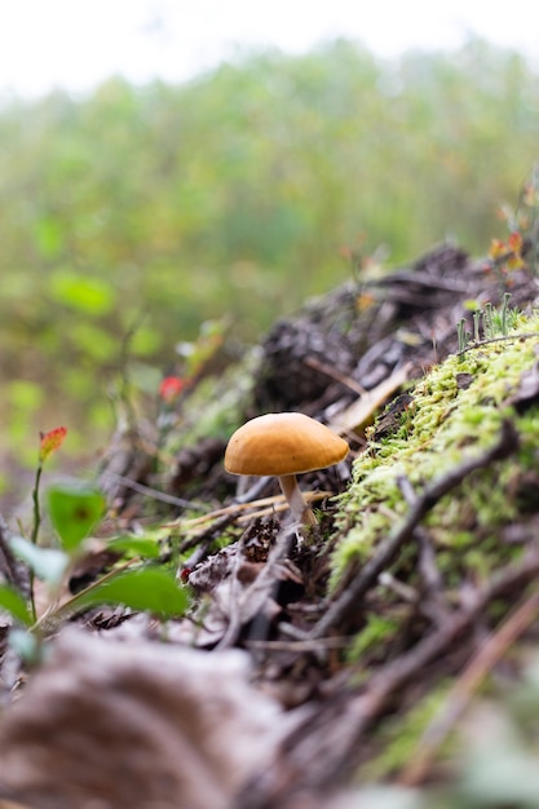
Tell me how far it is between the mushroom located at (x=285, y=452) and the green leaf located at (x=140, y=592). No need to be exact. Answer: 8 centimetres
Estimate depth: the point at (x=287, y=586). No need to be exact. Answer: 27 centimetres
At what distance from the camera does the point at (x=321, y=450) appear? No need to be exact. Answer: 30 centimetres
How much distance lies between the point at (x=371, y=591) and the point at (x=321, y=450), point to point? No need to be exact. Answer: 7 centimetres
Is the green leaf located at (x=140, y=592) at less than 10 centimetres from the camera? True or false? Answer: false
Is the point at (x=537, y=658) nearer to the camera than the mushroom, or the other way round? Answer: the point at (x=537, y=658)
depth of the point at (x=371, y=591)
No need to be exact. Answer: 24 centimetres
